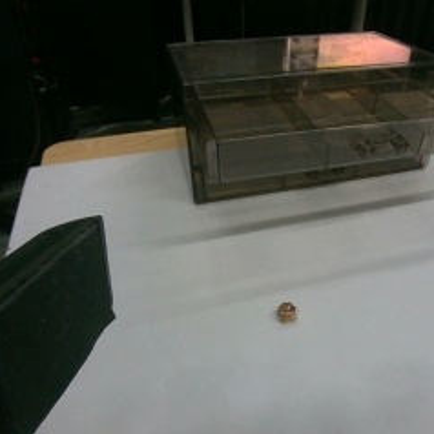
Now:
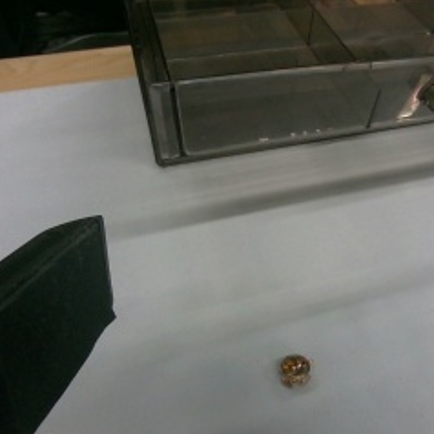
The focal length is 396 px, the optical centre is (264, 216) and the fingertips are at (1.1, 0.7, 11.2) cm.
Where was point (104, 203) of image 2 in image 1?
[159, 226]
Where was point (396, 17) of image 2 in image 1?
[352, 106]
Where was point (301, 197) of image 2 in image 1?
[293, 221]
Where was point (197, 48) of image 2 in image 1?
[225, 128]
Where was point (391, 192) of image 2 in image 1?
[354, 217]
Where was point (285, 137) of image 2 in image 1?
[281, 183]
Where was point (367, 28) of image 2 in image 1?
[332, 113]
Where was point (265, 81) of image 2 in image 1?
[265, 141]
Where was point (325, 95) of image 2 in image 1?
[304, 155]
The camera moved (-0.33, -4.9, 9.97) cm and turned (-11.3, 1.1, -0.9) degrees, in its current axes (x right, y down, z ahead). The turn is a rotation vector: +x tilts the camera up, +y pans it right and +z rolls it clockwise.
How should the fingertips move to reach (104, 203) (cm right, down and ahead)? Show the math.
In image 1: (159, 226)
Lens distortion: small
With the camera's turn undone = (159, 226) rotated by (11.3, -1.1, 0.9) degrees = (150, 145)
Disparity in y = 145 − 203 = -58 px
Pixels from centre = 145 − 216 = -71 px
Depth = (focal length × move down − pixels from centre × move ahead) / disparity = (396 × (-4.9) − (-71) × 9.97) / (-58) = (-1940.4 − (-707.87)) / (-58) = -1232.53 / (-58) = 21.3 cm
Right of the camera = (x − centre x) × depth / focal length = (104 − 264) × 21.3 / 396 = -8.6 cm
Down from the camera = (y − centre y) × depth / focal length = (203 − 216) × 21.3 / 396 = -0.7 cm
Offset = (right, down, depth) − fingertips = (-8.6, -0.7, 21.3) − (1.1, 0.7, 11.2) = (-9.7, -1.4, 10.1) cm
Would the fingertips close on that exact spot? no
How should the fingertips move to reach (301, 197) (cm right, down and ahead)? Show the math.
In image 1: (293, 221)
Lens distortion: small
With the camera's turn undone = (293, 221) rotated by (11.3, -1.1, 0.9) degrees = (286, 143)
Disparity in y = 143 − 197 = -54 px
Pixels from centre = 143 − 216 = -73 px
Depth = (focal length × move down − pixels from centre × move ahead) / disparity = (396 × (-4.9) − (-73) × 9.97) / (-54) = (-1940.4 − (-727.81)) / (-54) = -1212.59 / (-54) = 22.5 cm
Right of the camera = (x − centre x) × depth / focal length = (301 − 264) × 22.5 / 396 = 2.1 cm
Down from the camera = (y − centre y) × depth / focal length = (197 − 216) × 22.5 / 396 = -1.1 cm
Offset = (right, down, depth) − fingertips = (2.1, -1.1, 22.5) − (1.1, 0.7, 11.2) = (1.0, -1.8, 11.3) cm
Would the fingertips close on that exact spot? no
